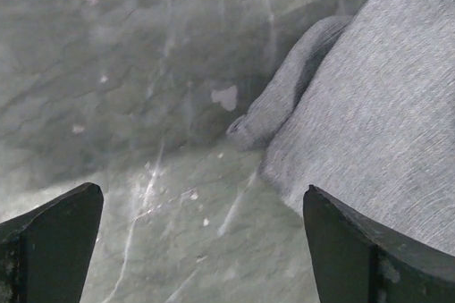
For the fingers to line up with the cloth located at 424,110, the hand should shift 10.1 cm to the right.
Looking down the gripper's axis, the fingertips are behind the cloth located at 424,110 by 4.4 cm.
